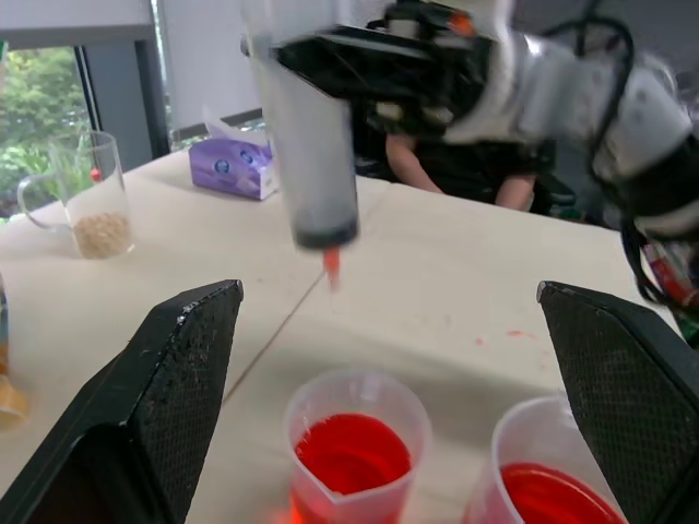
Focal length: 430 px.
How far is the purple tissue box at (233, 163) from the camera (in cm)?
61.2
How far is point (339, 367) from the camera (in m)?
0.37
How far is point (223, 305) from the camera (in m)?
0.09
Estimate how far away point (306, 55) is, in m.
0.17
